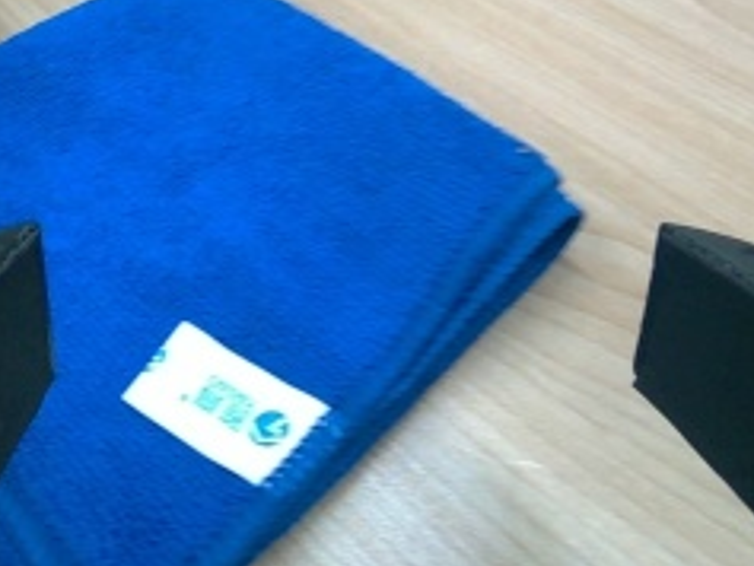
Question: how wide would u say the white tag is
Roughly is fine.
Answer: 0.02 m

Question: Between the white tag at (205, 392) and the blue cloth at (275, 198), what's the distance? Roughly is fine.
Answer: 0.05 m

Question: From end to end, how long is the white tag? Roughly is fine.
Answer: 0.03 m

